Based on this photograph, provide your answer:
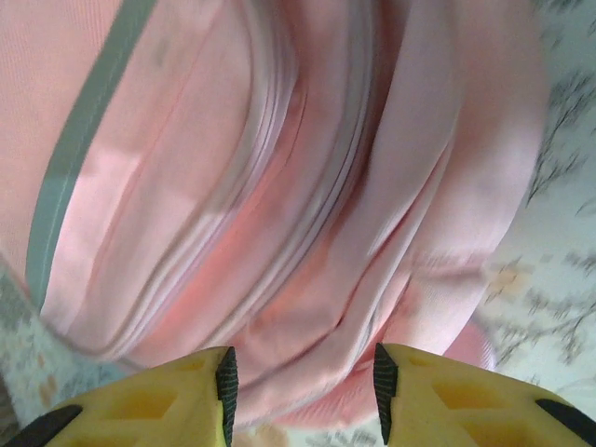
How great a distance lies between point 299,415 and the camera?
0.586 feet

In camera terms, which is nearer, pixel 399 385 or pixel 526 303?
pixel 399 385

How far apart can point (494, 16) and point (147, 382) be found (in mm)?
169

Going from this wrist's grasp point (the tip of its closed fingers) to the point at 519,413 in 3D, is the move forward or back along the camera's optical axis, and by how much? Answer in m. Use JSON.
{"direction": "back", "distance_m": 0.035}

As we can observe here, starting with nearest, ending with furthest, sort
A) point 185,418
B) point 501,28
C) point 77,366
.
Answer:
point 185,418, point 501,28, point 77,366

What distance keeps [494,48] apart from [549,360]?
13.7 centimetres

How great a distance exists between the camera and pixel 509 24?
14.2 cm

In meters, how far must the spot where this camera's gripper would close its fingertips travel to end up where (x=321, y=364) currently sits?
0.08

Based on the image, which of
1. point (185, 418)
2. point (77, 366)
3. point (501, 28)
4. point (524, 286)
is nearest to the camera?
point (185, 418)

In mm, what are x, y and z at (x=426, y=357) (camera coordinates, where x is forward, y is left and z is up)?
(81, -28, -30)

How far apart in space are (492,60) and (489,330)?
0.400ft

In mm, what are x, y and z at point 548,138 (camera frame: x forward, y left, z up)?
(152, -105, 36)

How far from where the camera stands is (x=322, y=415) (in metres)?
0.18

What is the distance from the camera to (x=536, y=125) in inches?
5.74

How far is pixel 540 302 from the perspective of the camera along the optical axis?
0.16 meters

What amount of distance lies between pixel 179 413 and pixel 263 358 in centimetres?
12.3

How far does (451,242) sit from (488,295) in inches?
1.71

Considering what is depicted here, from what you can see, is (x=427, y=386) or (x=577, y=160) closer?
(x=427, y=386)

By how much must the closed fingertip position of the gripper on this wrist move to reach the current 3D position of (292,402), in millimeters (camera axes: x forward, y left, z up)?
(77, 5, -49)

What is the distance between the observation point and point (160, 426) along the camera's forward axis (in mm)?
57

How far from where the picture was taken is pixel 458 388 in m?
0.07

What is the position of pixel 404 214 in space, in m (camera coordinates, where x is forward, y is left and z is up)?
(0.150, -0.043, 0.004)

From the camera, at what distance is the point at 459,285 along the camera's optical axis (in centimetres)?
15.9

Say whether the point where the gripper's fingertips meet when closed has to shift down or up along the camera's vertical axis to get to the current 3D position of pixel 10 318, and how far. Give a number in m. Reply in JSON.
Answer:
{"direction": "down", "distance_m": 0.110}

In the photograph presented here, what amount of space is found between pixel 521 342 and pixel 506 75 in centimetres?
11.9

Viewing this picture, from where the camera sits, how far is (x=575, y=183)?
0.15 metres
